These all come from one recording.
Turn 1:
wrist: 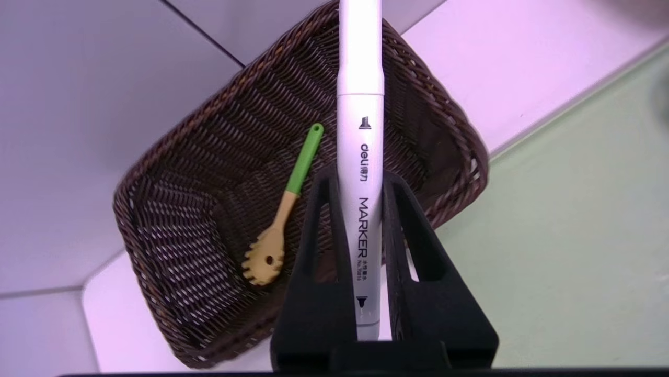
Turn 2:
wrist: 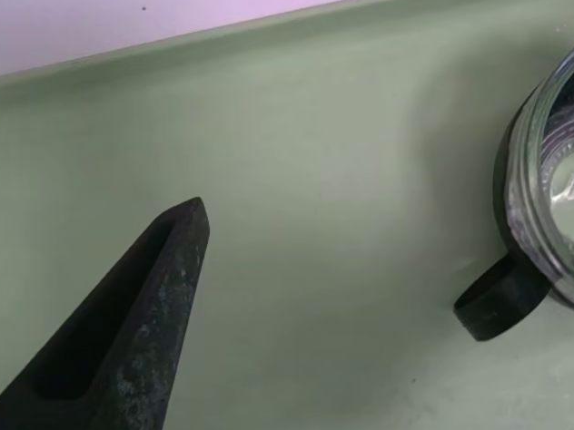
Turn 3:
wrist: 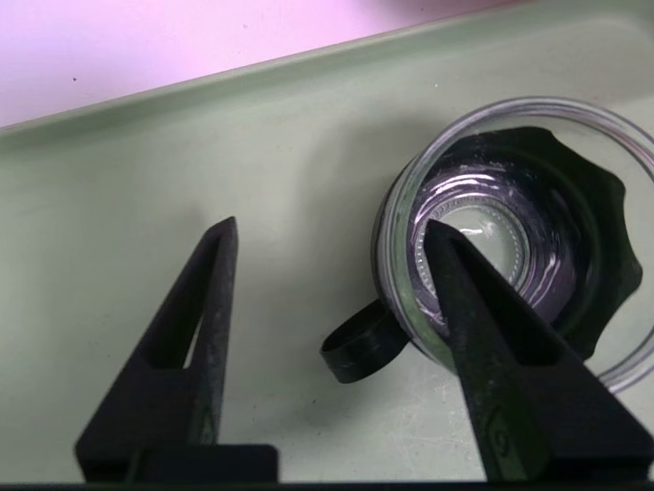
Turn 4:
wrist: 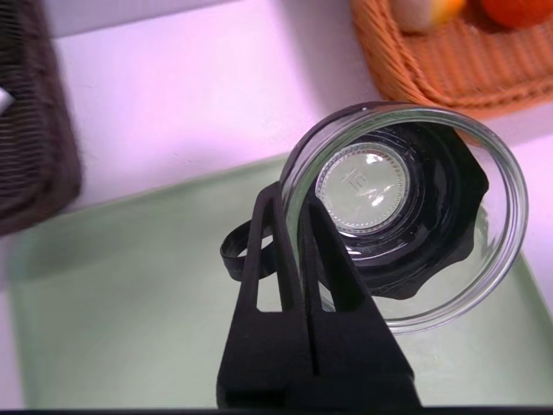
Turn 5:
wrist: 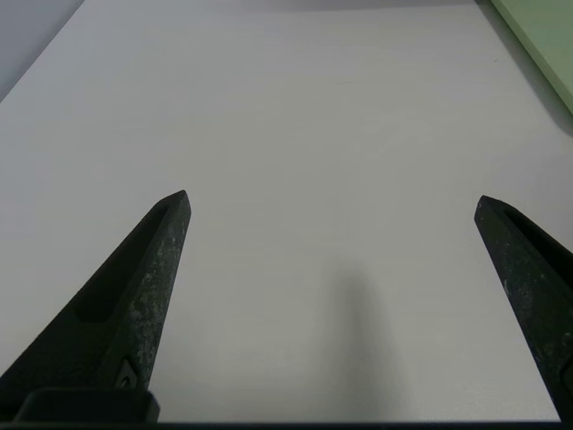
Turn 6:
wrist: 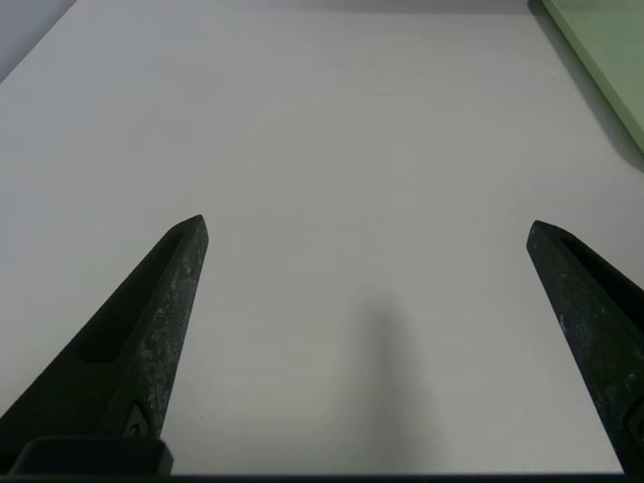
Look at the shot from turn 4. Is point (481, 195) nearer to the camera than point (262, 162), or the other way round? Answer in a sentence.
Point (481, 195) is in front.

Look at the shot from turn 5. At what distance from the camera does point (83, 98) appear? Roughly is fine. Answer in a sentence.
It's 31 centimetres away.

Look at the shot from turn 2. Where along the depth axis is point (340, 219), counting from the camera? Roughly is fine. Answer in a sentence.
The depth is 18 centimetres.

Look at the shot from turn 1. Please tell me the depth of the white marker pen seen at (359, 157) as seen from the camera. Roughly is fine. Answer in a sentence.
I'd say 12 centimetres.

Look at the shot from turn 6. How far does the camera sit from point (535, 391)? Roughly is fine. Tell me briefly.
16 centimetres.

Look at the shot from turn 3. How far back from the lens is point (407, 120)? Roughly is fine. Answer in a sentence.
The camera is 16 centimetres from point (407, 120).

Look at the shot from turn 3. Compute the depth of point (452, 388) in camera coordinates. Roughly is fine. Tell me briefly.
16 centimetres or so.

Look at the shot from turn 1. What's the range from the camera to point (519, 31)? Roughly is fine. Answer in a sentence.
Point (519, 31) sits about 33 centimetres away.

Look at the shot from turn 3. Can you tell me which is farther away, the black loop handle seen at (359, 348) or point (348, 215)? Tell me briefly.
point (348, 215)

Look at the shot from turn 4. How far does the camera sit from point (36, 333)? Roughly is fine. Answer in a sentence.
I'd say 26 centimetres.

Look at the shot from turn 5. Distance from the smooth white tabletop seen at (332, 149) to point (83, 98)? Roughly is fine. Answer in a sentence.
My estimate is 21 centimetres.

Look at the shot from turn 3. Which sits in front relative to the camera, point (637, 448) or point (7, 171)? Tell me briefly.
Point (637, 448), I think.

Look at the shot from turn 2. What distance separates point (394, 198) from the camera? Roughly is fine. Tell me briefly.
Around 18 centimetres.

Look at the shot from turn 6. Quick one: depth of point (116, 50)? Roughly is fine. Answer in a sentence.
Its depth is about 34 centimetres.

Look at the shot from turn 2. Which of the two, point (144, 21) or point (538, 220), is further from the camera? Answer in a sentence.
I'd go with point (144, 21).

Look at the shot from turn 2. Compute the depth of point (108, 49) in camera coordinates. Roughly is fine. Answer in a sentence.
I'd say 20 centimetres.

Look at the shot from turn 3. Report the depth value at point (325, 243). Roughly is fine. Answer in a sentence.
It's roughly 16 centimetres from the lens.

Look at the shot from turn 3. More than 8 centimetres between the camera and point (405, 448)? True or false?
true

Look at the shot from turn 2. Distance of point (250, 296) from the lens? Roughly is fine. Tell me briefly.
Somewhere near 18 centimetres.

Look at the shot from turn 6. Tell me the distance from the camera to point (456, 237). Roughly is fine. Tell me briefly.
Somewhere near 21 centimetres.

